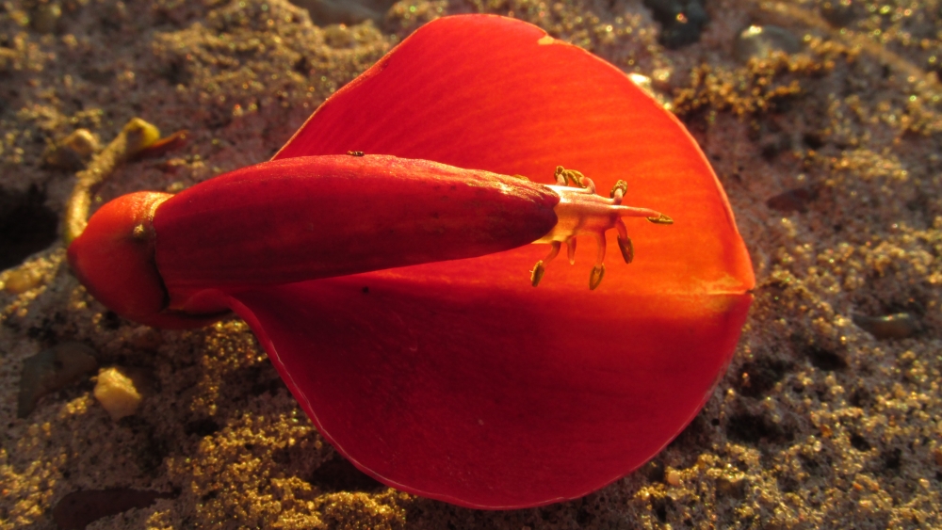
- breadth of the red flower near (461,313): 34 mm
